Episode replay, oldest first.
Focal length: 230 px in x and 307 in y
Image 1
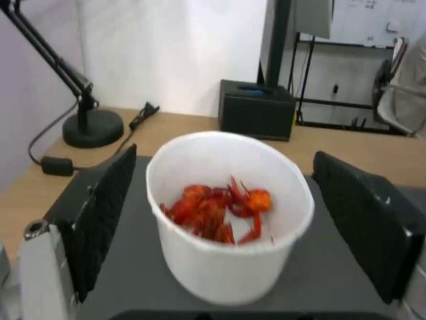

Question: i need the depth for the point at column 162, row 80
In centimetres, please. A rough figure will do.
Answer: Roughly 72 cm.

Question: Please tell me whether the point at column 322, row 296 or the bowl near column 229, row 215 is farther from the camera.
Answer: The bowl near column 229, row 215.

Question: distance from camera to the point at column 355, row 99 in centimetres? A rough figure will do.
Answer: Roughly 310 cm.

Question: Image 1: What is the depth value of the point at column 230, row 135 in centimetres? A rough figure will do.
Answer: Roughly 42 cm.

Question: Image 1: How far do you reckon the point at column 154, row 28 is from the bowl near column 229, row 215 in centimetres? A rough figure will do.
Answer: Roughly 49 cm.

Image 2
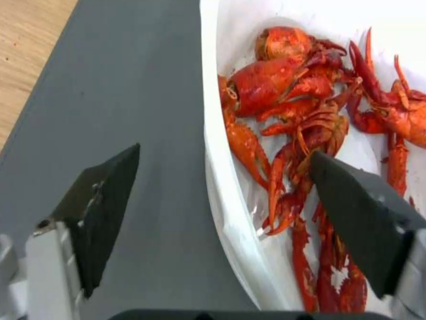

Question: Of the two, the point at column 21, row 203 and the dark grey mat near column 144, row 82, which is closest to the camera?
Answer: The point at column 21, row 203.

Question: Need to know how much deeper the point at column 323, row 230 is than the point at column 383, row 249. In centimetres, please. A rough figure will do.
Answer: Roughly 8 cm.

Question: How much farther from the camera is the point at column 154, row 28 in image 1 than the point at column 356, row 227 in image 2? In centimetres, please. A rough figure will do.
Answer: 57 cm.

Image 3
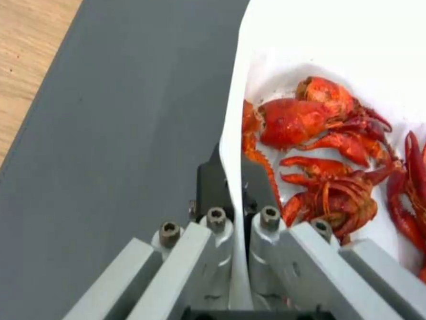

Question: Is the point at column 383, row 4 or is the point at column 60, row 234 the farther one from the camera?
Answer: The point at column 383, row 4.

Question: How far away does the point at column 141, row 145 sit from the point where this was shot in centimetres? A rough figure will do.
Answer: Roughly 18 cm.

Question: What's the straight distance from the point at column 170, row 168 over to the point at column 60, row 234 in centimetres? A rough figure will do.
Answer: Roughly 8 cm.

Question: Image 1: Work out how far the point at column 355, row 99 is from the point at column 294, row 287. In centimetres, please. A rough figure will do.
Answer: Roughly 336 cm.

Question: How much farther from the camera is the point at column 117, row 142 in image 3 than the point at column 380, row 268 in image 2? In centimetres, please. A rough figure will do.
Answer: 9 cm.

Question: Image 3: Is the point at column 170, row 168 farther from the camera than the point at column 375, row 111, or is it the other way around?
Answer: The point at column 375, row 111.

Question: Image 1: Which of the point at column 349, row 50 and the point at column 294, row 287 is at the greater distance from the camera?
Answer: The point at column 349, row 50.

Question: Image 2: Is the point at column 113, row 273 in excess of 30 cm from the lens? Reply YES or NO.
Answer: NO.

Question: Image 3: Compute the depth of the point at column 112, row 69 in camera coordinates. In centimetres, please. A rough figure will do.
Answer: Roughly 19 cm.

